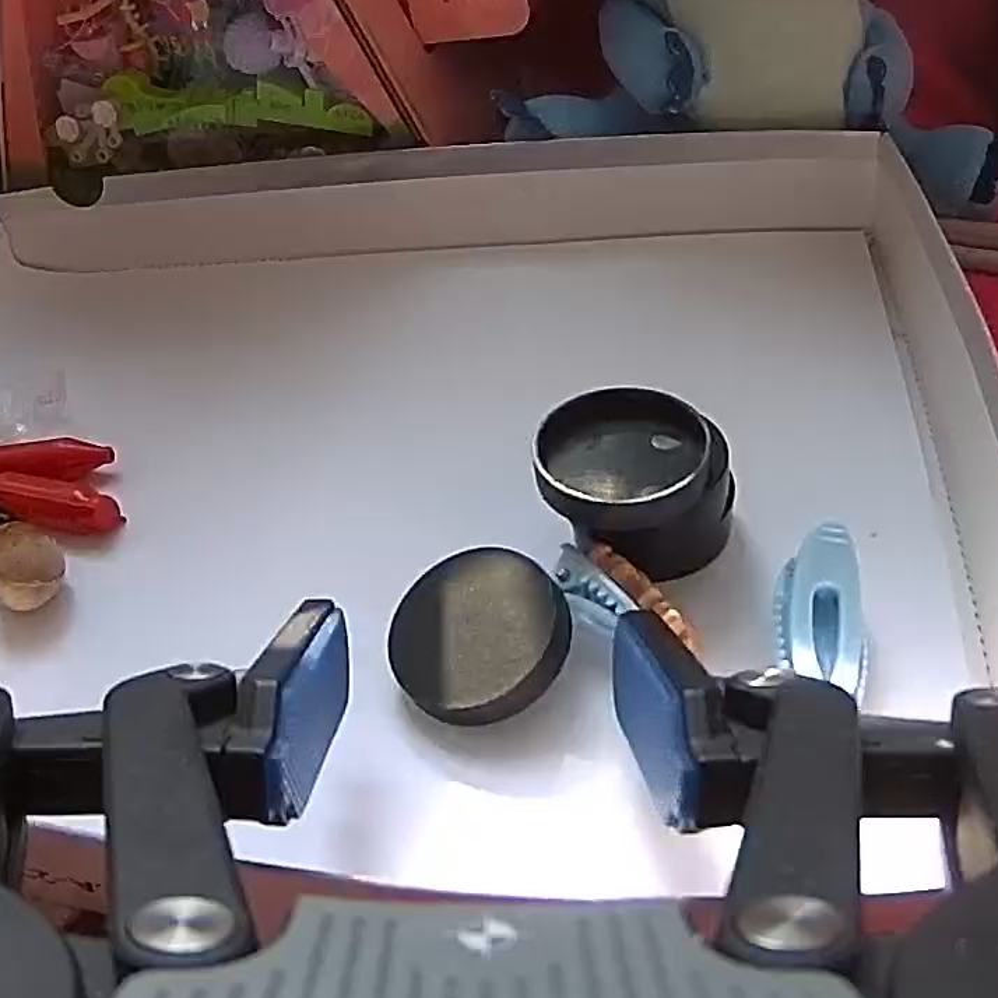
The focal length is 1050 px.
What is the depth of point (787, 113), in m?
0.29
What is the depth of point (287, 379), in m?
0.27
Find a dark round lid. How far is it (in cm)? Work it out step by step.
Location: (484, 629)
Edge pixels: (413, 702), (544, 571)
Size in the image = √((544 − 413)² + (702 − 571)²) = 185 px
Physical size ≈ 3.3 cm
Distance = focal length × physical size / size in the image = 1050 × 3.3 / 185 = 18.7 cm
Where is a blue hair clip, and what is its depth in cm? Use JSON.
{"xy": [818, 591], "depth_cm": 17.9}
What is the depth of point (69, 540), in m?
0.23
